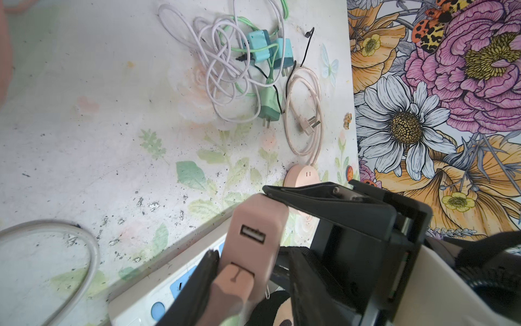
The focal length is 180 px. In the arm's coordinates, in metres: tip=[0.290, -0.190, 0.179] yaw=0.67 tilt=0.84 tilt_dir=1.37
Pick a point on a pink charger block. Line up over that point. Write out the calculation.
Pink charger block: at (258, 225)
Going straight down, the gripper lands at: (160, 205)
Gap right in the picture ~ -0.004 m
Gap up in the picture ~ 0.020 m (measured in the arm's xy plane; from this camera angle, the point appears below the landing spot)
Picture right, in the arm's axes = (cos(yaw), sin(yaw)) = (cos(0.67), sin(0.67)) = (0.784, 0.621)
Picture up, in the arm's axes = (-sin(yaw), cos(yaw)) = (-0.621, 0.784)
Move = gap right * picture right + gap up * picture up = -0.004 * (0.784, 0.621) + 0.020 * (-0.621, 0.784) = (-0.016, 0.013) m
Target = tip + move = (0.290, -0.190) + (-0.016, 0.013) = (0.274, -0.177) m
Length of the move = sqrt((-0.016)**2 + 0.013**2) = 0.021 m
Lined up already (within 0.02 m)? 0.021 >= 0.02, so no
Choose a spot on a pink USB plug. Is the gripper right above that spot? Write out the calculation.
Pink USB plug: at (235, 282)
Going straight down, the gripper lands at: (160, 205)
Gap right in the picture ~ -0.016 m (measured in the arm's xy plane; from this camera angle, the point appears right of the landing spot)
Gap up in the picture ~ 0.000 m
Picture right, in the arm's axes = (cos(yaw), sin(yaw)) = (cos(0.67), sin(0.67)) = (0.784, 0.621)
Picture up, in the arm's axes = (-sin(yaw), cos(yaw)) = (-0.621, 0.784)
Move = gap right * picture right + gap up * picture up = -0.016 * (0.784, 0.621) + 0.000 * (-0.621, 0.784) = (-0.013, -0.010) m
Target = tip + move = (0.290, -0.190) + (-0.013, -0.010) = (0.277, -0.200) m
Length of the move = sqrt((-0.013)**2 + (-0.010)**2) = 0.016 m
Lined up (within 0.02 m)? 0.016 < 0.02, so yes
